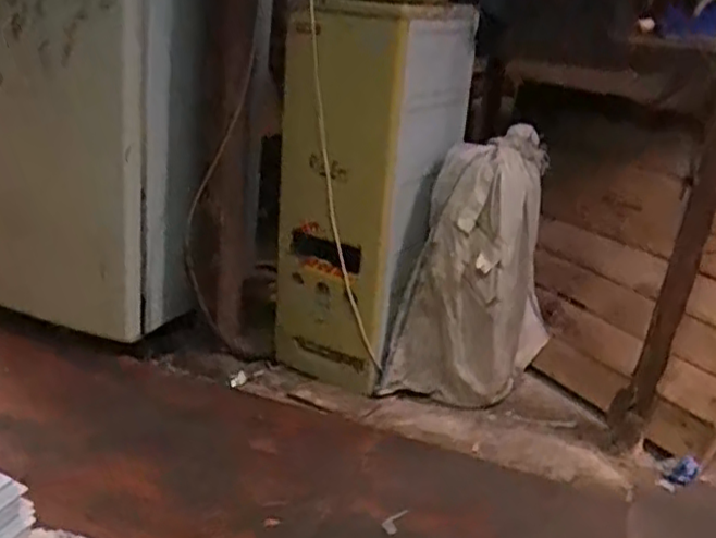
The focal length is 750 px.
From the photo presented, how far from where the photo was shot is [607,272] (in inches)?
70.52

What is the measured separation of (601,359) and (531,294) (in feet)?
0.842

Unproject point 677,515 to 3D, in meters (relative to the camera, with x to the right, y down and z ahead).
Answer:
(0.606, 0.468, 1.421)

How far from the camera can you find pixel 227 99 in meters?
1.543

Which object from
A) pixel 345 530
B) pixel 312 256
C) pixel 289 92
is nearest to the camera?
pixel 345 530

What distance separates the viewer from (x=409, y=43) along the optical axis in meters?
1.333

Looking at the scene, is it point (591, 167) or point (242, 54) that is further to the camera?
point (591, 167)

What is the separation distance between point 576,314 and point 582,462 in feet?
1.427

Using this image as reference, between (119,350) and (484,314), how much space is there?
0.906 m

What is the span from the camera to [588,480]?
1441 millimetres

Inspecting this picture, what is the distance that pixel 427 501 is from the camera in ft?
4.293

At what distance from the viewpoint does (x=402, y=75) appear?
4.510ft

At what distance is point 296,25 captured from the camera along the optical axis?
4.703 ft

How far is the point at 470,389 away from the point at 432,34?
746 millimetres

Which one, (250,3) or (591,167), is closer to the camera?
(250,3)

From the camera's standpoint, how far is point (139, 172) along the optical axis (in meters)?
1.504

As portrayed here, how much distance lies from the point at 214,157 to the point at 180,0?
1.600 feet

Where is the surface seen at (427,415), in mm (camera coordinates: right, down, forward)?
(155, 329, 1684)

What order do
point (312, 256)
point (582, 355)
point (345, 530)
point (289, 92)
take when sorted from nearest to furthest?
point (345, 530) → point (289, 92) → point (312, 256) → point (582, 355)

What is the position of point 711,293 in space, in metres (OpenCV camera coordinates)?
(0.726, 0.050, 1.540)

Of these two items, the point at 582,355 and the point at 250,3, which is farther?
the point at 582,355

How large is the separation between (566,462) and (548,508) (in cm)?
19.8

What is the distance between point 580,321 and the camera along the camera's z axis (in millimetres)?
1813
